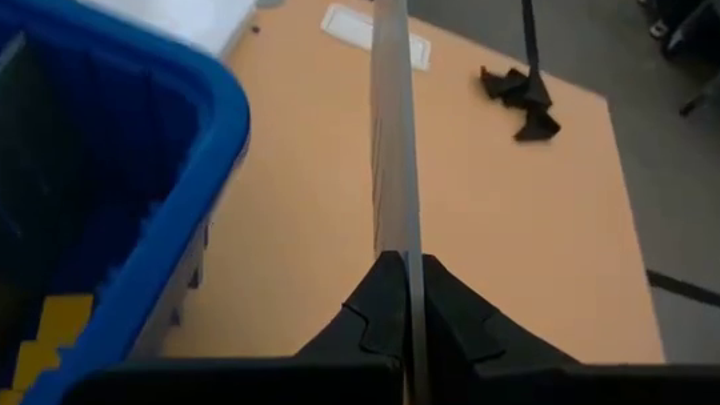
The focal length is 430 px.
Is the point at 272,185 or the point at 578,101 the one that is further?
the point at 578,101

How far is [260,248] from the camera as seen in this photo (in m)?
0.448

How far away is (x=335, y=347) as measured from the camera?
0.205 feet

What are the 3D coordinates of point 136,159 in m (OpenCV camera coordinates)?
(-0.157, -0.030, 0.305)

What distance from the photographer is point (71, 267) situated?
335 mm

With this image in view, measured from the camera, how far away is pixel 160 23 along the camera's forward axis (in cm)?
52.8

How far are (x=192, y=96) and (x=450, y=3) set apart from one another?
7.523 ft

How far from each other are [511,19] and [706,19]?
121.6cm

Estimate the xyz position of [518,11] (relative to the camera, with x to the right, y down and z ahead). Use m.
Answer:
(0.883, -1.067, 2.378)

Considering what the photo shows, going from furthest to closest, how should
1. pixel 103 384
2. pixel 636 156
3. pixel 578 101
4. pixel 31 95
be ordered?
pixel 636 156 → pixel 578 101 → pixel 31 95 → pixel 103 384

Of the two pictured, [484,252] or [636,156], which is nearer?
[484,252]

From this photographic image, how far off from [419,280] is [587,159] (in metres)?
0.701

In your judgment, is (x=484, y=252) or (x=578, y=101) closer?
(x=484, y=252)

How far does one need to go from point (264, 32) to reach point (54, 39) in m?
0.428

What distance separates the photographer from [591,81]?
2204 millimetres

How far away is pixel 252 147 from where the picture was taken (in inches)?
20.21

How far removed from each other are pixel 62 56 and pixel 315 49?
43.6 centimetres

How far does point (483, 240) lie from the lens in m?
0.537

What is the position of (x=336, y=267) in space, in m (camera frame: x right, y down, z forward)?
(-0.024, 0.068, 0.462)

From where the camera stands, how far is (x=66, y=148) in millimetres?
288

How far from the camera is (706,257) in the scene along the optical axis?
5.737ft

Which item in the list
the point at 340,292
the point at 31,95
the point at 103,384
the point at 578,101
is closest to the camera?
the point at 103,384

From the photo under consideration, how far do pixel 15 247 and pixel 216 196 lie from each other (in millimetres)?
166
